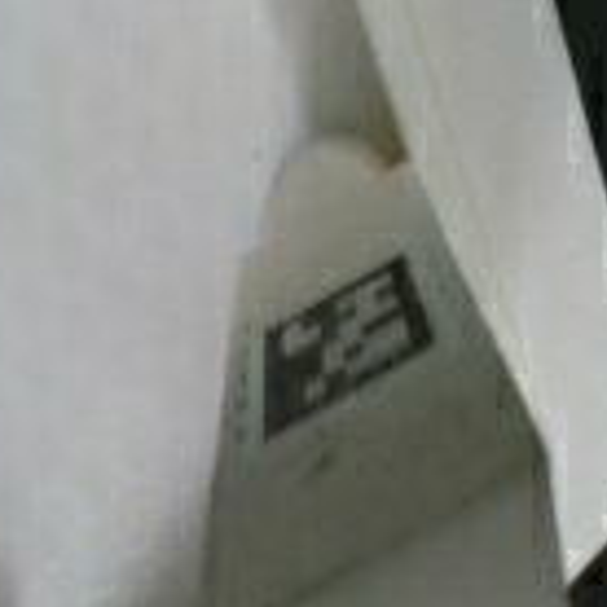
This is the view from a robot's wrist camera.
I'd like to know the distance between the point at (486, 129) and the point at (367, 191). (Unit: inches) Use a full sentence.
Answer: Measured in 3D, the distance from the point at (486, 129) to the point at (367, 191) is 0.8 in.
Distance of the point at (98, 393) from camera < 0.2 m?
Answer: Yes
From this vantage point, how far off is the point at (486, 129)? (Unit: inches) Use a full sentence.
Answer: The distance from the camera to the point at (486, 129) is 4.5 in.
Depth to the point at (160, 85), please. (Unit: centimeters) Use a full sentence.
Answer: The distance from the camera to the point at (160, 85) is 13.8 cm.
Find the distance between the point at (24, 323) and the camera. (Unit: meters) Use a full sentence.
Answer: In camera coordinates, the point at (24, 323) has a depth of 0.145 m.
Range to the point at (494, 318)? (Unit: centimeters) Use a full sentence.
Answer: The distance from the camera to the point at (494, 318) is 12.1 cm.
